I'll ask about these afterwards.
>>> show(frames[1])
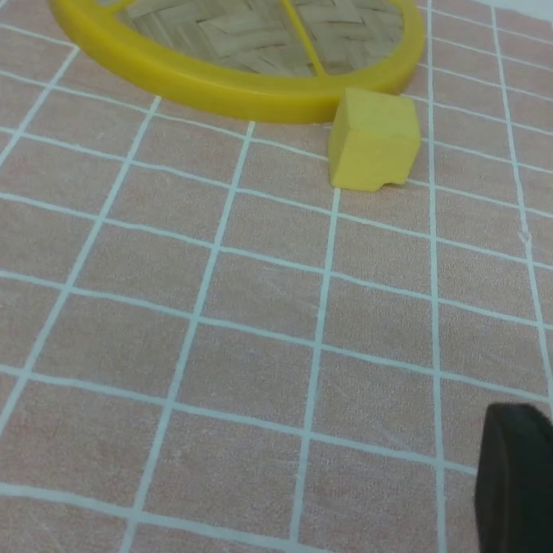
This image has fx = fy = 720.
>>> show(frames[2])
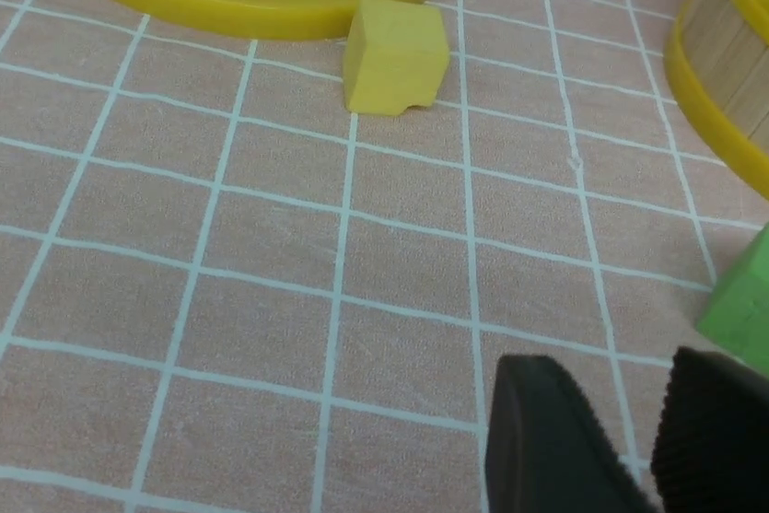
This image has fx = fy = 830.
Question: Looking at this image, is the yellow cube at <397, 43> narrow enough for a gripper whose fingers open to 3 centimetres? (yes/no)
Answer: No

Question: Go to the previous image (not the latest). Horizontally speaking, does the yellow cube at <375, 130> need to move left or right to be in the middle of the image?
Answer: left

